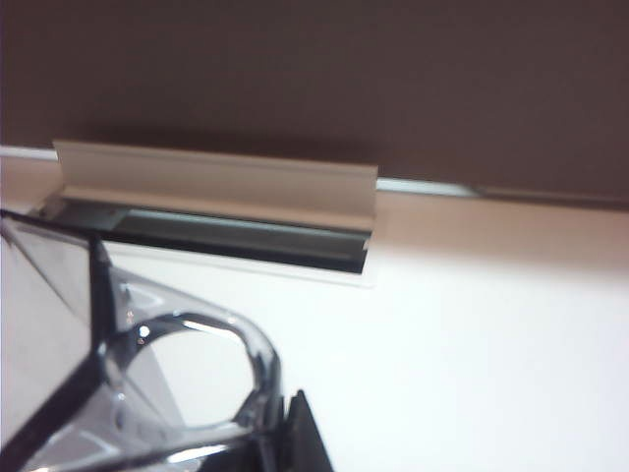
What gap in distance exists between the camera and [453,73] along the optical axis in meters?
0.382

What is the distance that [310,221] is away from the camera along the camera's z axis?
454mm

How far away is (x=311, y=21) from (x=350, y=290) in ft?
0.760

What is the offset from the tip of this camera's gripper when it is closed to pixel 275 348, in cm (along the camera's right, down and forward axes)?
(-2.3, 4.6, 22.9)

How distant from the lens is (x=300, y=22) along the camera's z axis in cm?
38.6

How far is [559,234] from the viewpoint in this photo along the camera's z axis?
0.419 m

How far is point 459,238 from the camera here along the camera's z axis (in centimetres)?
42.1

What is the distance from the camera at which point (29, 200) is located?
0.514 metres

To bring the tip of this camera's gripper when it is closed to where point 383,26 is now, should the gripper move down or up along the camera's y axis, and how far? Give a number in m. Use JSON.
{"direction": "up", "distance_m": 0.210}

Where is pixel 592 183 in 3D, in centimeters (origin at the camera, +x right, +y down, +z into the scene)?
(25.4, -4.8, 41.9)

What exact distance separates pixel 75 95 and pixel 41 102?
0.053 metres

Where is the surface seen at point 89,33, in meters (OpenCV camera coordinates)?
(-0.228, -0.199, 0.445)

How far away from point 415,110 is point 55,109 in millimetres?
409

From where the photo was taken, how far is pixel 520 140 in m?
0.407

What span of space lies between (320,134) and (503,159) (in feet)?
0.582

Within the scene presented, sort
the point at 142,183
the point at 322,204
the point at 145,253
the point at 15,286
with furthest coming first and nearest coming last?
the point at 142,183 → the point at 322,204 → the point at 145,253 → the point at 15,286

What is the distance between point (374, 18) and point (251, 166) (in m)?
0.180

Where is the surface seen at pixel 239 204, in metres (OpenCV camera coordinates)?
(-0.088, -0.033, 0.483)

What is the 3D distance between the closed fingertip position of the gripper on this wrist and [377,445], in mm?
200

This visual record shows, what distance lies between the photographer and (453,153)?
1.416 feet

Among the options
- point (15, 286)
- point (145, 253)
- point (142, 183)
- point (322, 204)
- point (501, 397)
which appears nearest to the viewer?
point (15, 286)

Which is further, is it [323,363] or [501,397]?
[323,363]

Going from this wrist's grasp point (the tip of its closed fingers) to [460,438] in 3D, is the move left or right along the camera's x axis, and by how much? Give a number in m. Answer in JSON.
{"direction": "right", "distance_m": 0.093}

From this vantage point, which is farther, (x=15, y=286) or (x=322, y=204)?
(x=322, y=204)

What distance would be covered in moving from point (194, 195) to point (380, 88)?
0.230m

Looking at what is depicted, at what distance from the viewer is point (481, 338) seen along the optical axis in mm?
328

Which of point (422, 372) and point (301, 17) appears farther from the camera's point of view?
point (301, 17)
